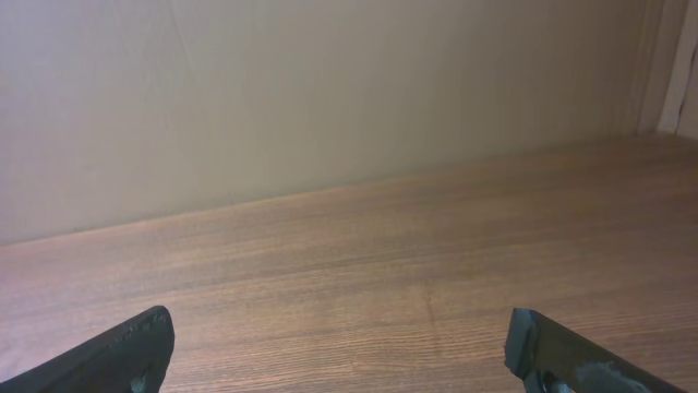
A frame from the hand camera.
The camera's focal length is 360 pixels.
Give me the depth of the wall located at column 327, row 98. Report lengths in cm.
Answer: approximately 59.1 cm
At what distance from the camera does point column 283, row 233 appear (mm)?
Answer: approximately 528 mm
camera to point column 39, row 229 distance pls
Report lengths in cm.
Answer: approximately 67.8 cm
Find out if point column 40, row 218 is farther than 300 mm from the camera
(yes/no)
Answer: yes
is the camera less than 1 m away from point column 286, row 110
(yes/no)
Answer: yes
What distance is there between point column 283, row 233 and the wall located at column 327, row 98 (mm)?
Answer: approximately 235 mm
